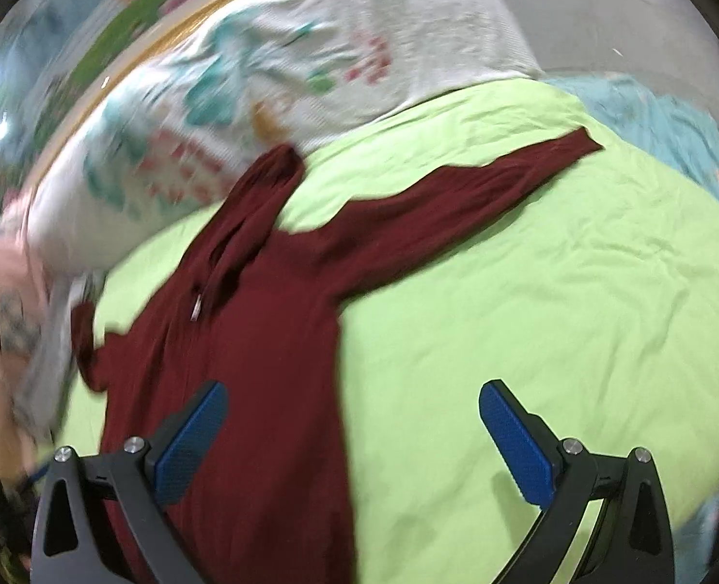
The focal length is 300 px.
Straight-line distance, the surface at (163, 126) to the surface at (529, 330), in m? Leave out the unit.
0.854
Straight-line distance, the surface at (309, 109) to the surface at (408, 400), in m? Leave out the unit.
0.622
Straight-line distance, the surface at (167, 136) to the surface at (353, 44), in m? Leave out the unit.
0.503
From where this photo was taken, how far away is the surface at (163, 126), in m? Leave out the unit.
0.541
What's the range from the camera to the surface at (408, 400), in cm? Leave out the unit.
28.1
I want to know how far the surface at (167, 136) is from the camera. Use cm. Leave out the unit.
55.7
